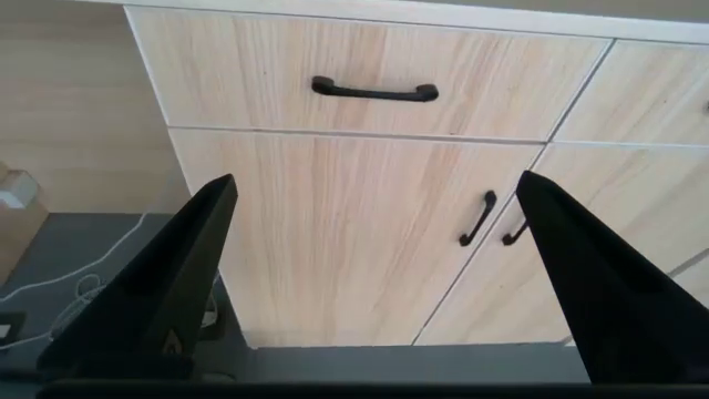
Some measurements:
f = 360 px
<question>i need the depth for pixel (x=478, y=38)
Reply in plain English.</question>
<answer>The distance between the camera and pixel (x=478, y=38) comes out to 37.6 centimetres.</answer>
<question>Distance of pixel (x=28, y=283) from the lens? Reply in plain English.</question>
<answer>Along the camera's viewing axis, pixel (x=28, y=283) is 107.5 centimetres out.</answer>
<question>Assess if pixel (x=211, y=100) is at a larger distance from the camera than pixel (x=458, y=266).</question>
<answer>No</answer>
